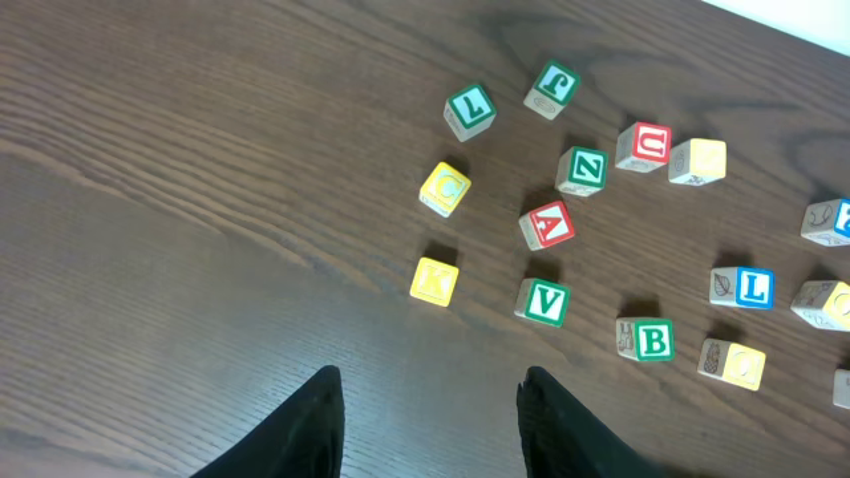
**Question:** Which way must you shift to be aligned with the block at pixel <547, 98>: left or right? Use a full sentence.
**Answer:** The block at pixel <547, 98> is positioned to the gripper's right.

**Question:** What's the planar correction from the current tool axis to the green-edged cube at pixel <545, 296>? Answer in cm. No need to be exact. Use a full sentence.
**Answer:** The in-plane displacement from the gripper axis to the green-edged cube at pixel <545, 296> amounts to 9 centimeters to the right and 11 centimeters down.

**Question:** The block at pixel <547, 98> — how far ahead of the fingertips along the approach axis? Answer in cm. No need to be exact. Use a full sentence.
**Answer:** To be level with the block at pixel <547, 98>, the gripper must still advance 29 centimeters.

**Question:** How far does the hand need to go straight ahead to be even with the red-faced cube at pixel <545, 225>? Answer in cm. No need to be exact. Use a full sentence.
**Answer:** The approach-axis offset between the TCP and the red-faced cube at pixel <545, 225> is 23 centimeters.

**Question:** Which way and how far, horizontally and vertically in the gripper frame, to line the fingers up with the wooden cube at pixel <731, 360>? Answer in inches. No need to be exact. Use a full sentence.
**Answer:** In the tool frame, pointing the fingers straight at the wooden cube at pixel <731, 360> calls for a shift of 9 inches to the right and 6 inches down.

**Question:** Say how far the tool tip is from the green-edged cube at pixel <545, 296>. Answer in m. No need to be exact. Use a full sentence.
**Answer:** Distance from the claw tips to the green-edged cube at pixel <545, 296> is estimated at 0.25 meters.

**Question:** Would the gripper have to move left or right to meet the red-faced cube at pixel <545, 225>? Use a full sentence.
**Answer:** Measured against the claw, the red-faced cube at pixel <545, 225> lies right.

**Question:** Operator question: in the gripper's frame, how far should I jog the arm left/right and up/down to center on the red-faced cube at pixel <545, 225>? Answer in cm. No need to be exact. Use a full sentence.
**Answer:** To line the gripper up with the red-faced cube at pixel <545, 225> in its own frame, it should move 9 centimeters to the right and 6 centimeters down.

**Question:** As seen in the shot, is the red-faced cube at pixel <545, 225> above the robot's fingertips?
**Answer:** Yes.

